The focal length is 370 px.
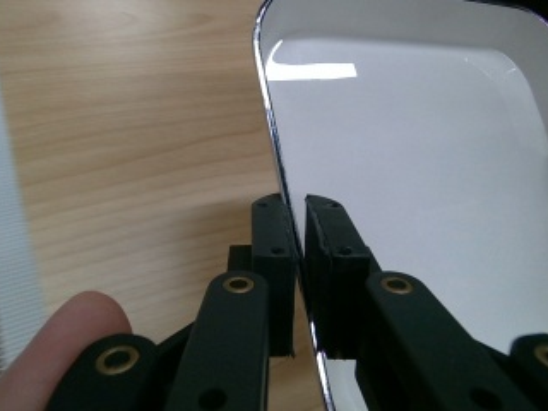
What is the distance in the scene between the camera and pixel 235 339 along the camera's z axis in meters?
0.059

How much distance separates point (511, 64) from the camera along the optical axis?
0.197 metres

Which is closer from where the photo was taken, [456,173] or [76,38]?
[456,173]

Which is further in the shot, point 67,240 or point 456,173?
point 456,173

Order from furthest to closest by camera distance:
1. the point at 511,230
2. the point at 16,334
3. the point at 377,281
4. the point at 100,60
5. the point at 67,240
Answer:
the point at 100,60, the point at 511,230, the point at 67,240, the point at 16,334, the point at 377,281

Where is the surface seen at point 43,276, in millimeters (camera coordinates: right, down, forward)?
(-90, 28, 140)

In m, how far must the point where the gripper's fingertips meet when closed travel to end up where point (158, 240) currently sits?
0.077

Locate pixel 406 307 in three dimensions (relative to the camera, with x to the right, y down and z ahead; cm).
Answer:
(2.3, 1.8, 6.5)

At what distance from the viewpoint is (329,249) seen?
0.261 ft

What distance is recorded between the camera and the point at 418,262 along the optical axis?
0.495ft

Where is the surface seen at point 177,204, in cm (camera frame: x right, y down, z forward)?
(-4.6, 0.0, 17.4)

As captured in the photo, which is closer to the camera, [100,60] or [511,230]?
[511,230]

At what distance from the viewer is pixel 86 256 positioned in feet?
0.488

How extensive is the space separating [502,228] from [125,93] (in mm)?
196

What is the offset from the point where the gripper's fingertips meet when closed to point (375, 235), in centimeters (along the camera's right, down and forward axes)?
(3.3, 0.5, 3.5)

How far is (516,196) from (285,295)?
5.93 inches

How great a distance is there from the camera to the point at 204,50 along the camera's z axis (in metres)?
0.230

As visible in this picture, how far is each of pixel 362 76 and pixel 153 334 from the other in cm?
14.6

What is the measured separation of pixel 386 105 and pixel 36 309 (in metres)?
0.169

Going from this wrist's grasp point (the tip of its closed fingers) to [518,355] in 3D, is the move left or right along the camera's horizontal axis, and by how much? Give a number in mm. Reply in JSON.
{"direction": "right", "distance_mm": 30}

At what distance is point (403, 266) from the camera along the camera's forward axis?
14.6 cm

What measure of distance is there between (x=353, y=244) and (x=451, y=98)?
13.8 cm

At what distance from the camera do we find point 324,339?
0.082m

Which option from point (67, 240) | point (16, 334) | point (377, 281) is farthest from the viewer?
point (67, 240)

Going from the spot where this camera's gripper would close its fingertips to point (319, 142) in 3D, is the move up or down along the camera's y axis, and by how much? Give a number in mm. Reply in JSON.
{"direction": "up", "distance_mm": 32}

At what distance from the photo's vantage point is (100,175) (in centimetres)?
16.7
